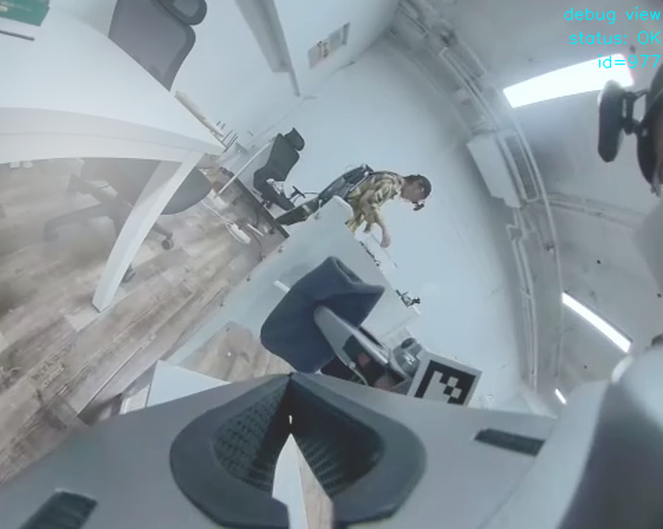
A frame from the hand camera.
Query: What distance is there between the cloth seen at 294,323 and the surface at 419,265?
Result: 313 centimetres
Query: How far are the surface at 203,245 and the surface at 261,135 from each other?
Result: 188 centimetres
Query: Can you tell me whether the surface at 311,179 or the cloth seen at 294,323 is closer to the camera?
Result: the cloth seen at 294,323
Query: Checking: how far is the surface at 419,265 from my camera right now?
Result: 305 centimetres
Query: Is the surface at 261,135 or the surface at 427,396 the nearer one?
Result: the surface at 427,396
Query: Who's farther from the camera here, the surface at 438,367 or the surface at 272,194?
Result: the surface at 272,194
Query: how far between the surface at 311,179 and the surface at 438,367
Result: 271 centimetres
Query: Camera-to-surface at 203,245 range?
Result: 121 centimetres
